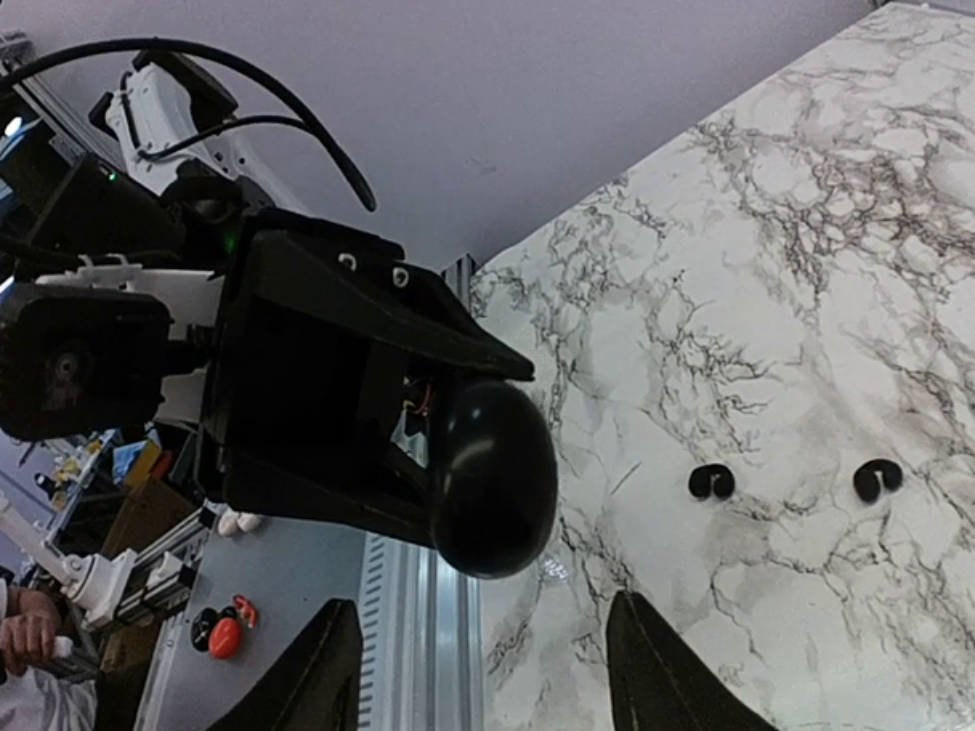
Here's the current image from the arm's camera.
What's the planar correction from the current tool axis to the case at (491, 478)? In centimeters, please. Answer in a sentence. The alignment correction needed for the case at (491, 478) in gripper coordinates is 0.1 centimeters to the right and 2.5 centimeters up.
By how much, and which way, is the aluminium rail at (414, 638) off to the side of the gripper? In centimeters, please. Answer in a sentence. The horizontal offset in the image from the tool tip to the aluminium rail at (414, 638) is 4.8 centimeters to the left.
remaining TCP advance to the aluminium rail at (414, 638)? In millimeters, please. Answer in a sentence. Projected onto the approach axis, the distance from the fingertips to the aluminium rail at (414, 638) comes to 171 millimeters.
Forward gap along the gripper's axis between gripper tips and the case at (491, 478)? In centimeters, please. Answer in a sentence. Ignoring sideways offset, the case at (491, 478) is ahead of the fingertips along the gripper's pointing direction by 1.4 centimeters.
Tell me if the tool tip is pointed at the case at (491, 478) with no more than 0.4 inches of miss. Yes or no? No
